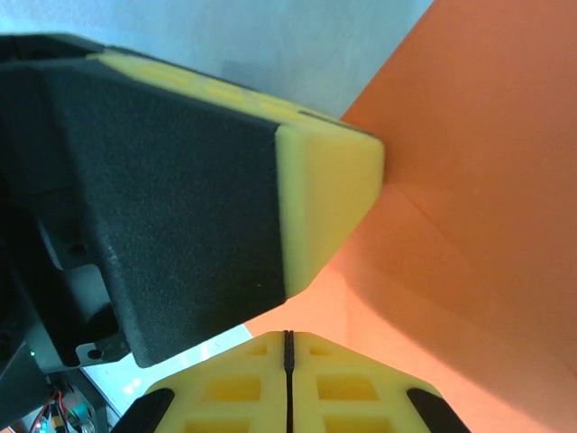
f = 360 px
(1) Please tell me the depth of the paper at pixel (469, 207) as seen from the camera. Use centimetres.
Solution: 8.3
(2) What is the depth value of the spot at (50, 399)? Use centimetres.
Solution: 34.0
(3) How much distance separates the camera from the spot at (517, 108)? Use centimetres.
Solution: 7.2
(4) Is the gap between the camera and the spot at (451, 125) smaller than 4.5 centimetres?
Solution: No
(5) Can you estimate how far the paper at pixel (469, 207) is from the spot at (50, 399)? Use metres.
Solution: 0.412
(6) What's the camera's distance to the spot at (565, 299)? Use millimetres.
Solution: 76
